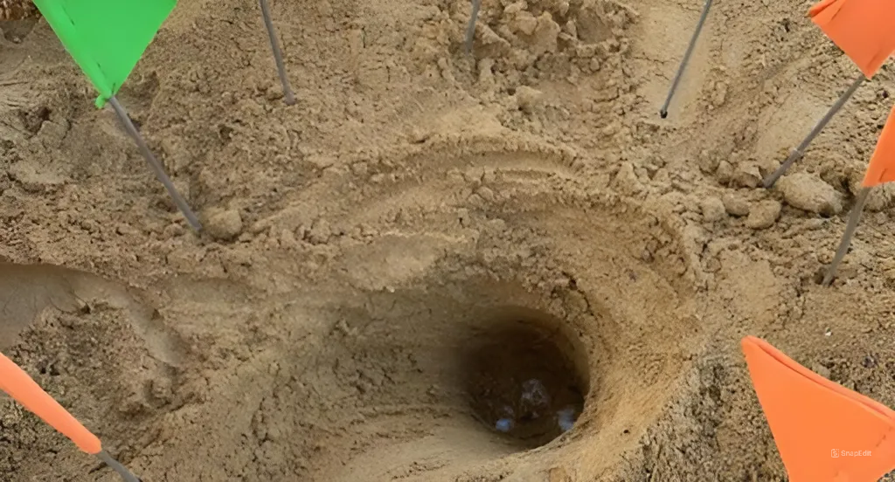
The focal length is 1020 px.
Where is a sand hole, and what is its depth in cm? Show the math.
Pixel: (526, 378)
Opposite edges: (509, 310), (543, 444)
Apparent size = √((543 − 509)² + (444 − 310)²) = 138 px
True size ≈ 22.7 cm
Depth = focal length × true size / apparent size = 1020 × 22.7 / 138 = 167.8 cm
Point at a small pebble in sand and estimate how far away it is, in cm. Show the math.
Pixel: (810, 194)
Opposite edges: (778, 181), (842, 207)
Apparent size = √((842 − 778)² + (207 − 181)²) = 69 px
True size ≈ 9.4 cm
Depth = focal length × true size / apparent size = 1020 × 9.4 / 69 = 139.0 cm
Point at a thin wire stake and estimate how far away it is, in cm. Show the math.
Pixel: (156, 165)
Opposite edges: (111, 98), (198, 230)
Apparent size = √((198 − 111)² + (230 − 98)²) = 158 px
True size ≈ 21.6 cm
Depth = focal length × true size / apparent size = 1020 × 21.6 / 158 = 139.4 cm
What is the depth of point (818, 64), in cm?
151.8
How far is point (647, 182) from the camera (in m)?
1.461
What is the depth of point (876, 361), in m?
1.290
